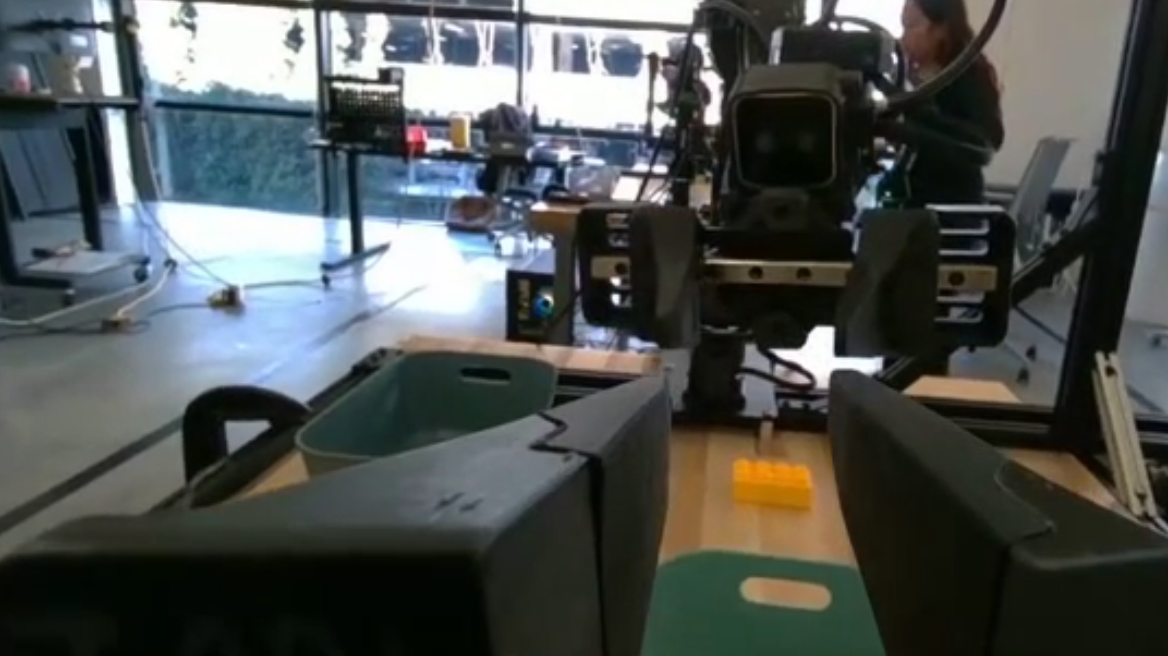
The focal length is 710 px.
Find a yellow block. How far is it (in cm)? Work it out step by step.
Pixel: (770, 482)
Edges: (736, 480), (812, 487)
Span in the image = √((812 - 736)² + (487 - 480)²) = 76 px
Physical span ≈ 6.3 cm
Distance = focal length · physical span / span in the image = 710 · 6.3 / 76 = 58.9 cm
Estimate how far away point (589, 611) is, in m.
0.06
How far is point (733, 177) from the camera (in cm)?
32.4
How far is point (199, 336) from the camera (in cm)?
283.7
